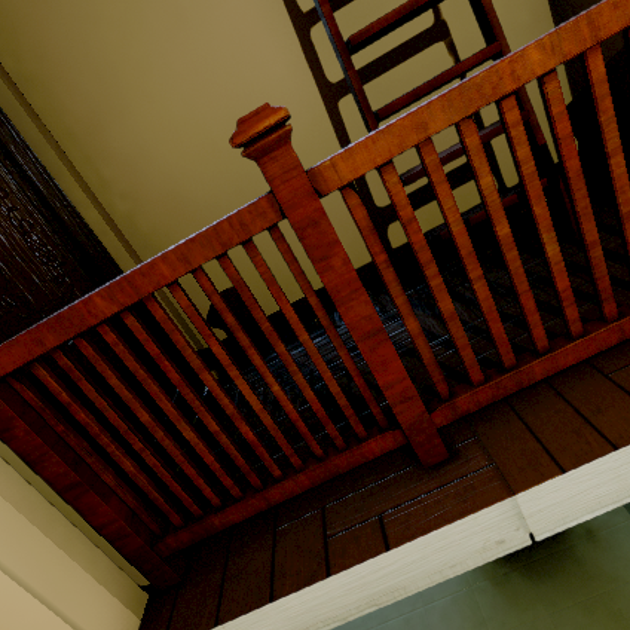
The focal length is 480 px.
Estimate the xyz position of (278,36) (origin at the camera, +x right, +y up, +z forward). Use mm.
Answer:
(-178, 1425, 2682)

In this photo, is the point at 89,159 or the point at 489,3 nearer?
the point at 489,3

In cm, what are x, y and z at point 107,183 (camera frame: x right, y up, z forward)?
(-117, 72, 288)

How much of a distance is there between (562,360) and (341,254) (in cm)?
72

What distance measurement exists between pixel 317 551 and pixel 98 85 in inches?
102

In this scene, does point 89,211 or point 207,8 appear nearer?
point 207,8

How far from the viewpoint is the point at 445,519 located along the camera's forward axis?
123cm

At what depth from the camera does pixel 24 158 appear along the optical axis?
2581 millimetres

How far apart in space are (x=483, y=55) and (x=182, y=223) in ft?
5.94

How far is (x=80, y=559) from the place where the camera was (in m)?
1.41

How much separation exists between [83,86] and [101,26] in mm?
303

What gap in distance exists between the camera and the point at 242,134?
110 centimetres

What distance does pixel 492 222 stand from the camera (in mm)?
1233

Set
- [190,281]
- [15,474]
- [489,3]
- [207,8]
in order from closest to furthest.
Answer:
[15,474]
[489,3]
[207,8]
[190,281]

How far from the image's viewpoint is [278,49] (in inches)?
106

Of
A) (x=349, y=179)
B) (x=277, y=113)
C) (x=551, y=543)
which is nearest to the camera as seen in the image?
(x=277, y=113)

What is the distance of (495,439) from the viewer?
140 centimetres

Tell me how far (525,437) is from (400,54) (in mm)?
2231

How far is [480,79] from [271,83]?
188cm

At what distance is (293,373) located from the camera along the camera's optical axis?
135 cm

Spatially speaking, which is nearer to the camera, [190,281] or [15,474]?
[15,474]

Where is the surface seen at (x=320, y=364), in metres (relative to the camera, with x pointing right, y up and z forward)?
(0.02, -0.15, 1.34)

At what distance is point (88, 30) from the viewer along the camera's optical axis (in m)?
2.65
